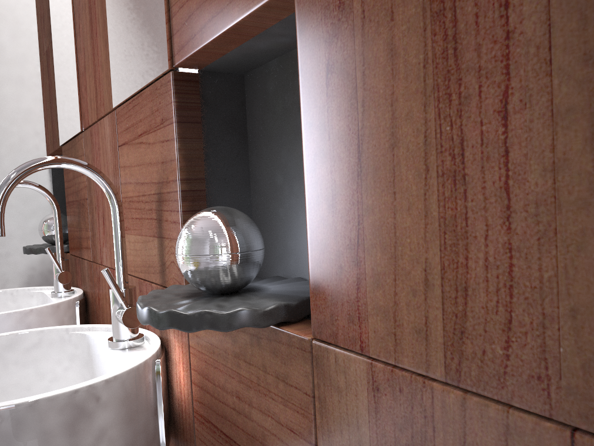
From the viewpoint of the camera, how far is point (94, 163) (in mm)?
1181

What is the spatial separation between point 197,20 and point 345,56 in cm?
31

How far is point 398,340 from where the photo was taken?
38 cm

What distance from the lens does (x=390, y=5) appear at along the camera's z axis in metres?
0.36

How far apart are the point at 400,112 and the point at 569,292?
161mm

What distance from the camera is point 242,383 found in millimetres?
609

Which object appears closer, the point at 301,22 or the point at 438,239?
the point at 438,239

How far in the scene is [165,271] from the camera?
2.67 ft

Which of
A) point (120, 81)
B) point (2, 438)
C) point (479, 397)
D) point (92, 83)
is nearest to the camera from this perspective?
point (479, 397)

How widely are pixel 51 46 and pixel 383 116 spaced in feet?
4.86

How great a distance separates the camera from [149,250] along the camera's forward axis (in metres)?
0.88

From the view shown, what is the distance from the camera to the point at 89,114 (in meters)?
1.19

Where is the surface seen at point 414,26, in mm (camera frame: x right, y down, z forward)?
(78, -131, 347)

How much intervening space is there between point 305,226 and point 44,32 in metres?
1.39

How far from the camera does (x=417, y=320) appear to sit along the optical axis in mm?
363

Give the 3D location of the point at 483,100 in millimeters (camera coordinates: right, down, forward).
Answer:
(109, -72, 306)

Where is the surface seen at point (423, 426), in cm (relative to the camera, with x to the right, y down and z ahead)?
(9, 14, 37)

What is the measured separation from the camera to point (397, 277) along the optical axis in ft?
1.24

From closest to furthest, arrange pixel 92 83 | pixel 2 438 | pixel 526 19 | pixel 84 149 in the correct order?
pixel 526 19 < pixel 2 438 < pixel 92 83 < pixel 84 149

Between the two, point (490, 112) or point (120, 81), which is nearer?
point (490, 112)

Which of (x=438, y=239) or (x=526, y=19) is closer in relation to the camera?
(x=526, y=19)

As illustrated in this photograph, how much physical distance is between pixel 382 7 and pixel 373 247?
174 mm

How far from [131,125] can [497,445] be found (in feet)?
2.58
